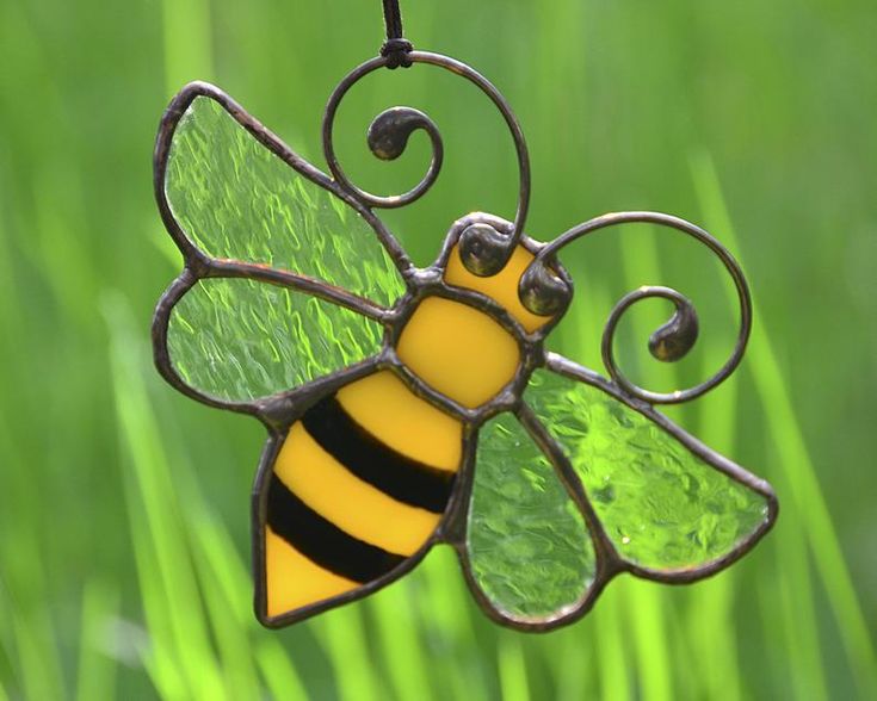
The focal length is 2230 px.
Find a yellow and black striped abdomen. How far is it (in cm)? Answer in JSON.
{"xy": [356, 490], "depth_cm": 34.0}
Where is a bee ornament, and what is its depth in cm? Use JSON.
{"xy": [425, 380], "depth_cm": 33.9}
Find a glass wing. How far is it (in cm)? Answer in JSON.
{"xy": [653, 481], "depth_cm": 34.2}
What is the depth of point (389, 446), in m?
0.339
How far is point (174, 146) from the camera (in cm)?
33.5
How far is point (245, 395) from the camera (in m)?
0.339
